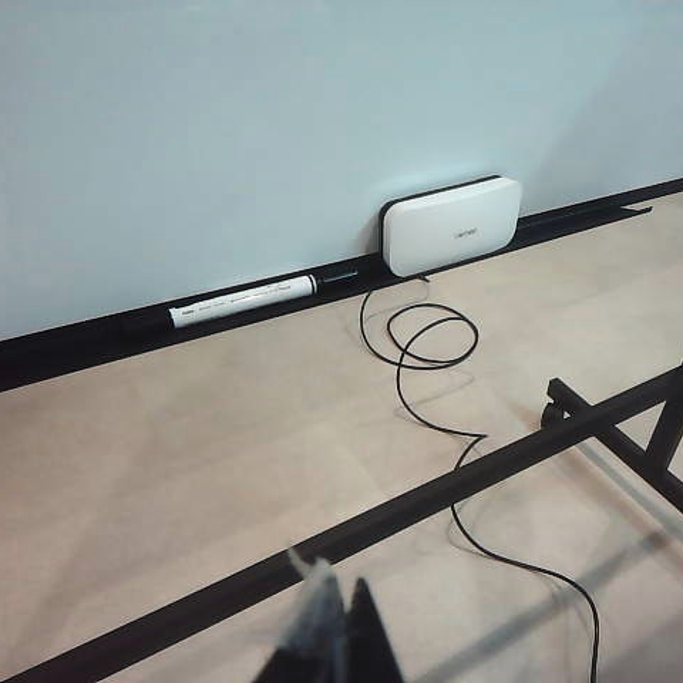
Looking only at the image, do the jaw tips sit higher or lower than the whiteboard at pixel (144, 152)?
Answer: lower
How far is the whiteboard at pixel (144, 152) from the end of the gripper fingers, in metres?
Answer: approximately 0.367 m
